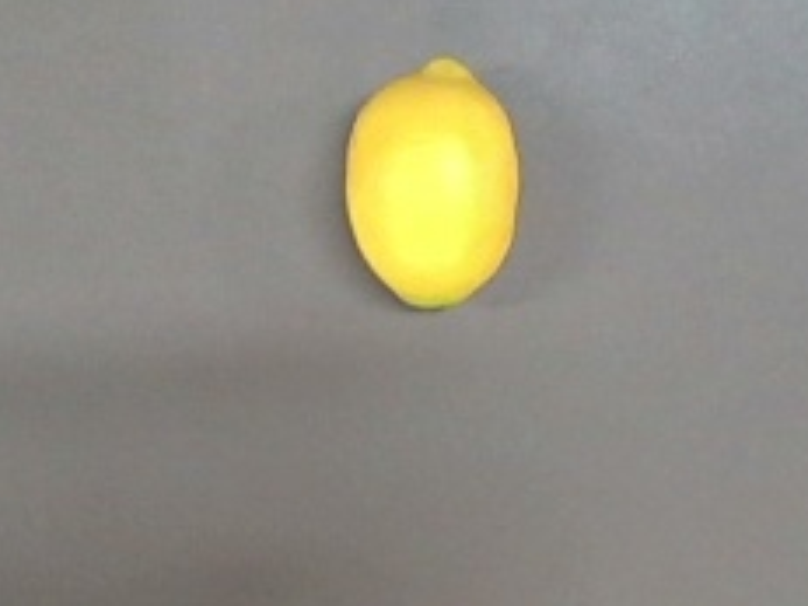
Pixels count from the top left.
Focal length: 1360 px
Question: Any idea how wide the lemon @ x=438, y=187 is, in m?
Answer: 0.065 metres

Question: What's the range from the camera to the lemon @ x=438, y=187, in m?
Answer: 0.484 metres

